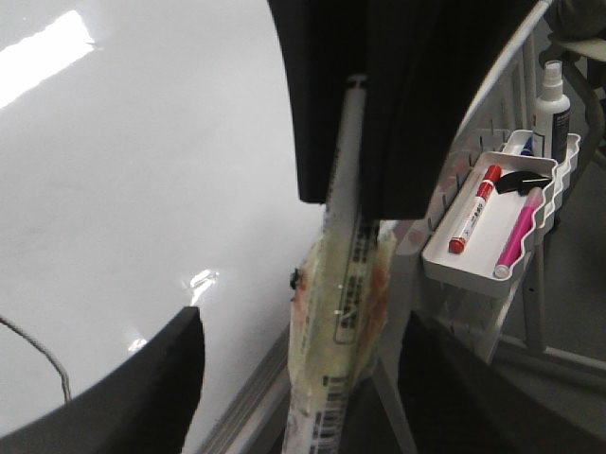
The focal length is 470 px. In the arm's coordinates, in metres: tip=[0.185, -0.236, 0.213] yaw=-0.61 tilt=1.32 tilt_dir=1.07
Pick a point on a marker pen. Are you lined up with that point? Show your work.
Marker pen: at (512, 251)
Where the gripper would land if lowered vertically: (301, 340)
Offset right in the picture ≈ 0.119 m
Offset up in the picture ≈ 0.265 m
Picture right, in the arm's axes = (cos(yaw), sin(yaw)) = (cos(-0.61), sin(-0.61)) = (0.820, -0.573)
Picture up, in the arm's axes = (-sin(yaw), cos(yaw)) = (0.573, 0.820)
Move = offset right * picture right + offset up * picture up = 0.119 * (0.820, -0.573) + 0.265 * (0.573, 0.820) = (0.249, 0.149) m
Goal = tip + move = (0.185, -0.236) + (0.249, 0.149) = (0.434, -0.087) m
Length of the move = sqrt(0.249^2 + 0.149^2) = 0.290 m
Lined up (within 0.02 m)? 0.290 >= 0.02, so no
